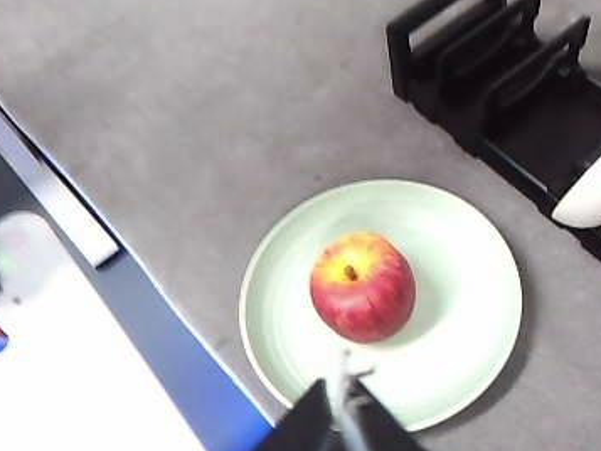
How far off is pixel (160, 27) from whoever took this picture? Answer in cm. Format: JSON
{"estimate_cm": 75.5}

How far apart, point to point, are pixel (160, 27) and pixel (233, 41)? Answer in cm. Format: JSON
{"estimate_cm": 7.8}

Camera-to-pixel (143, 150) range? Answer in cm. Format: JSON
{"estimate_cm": 67.7}

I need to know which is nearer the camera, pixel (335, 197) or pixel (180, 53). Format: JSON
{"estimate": "pixel (335, 197)"}

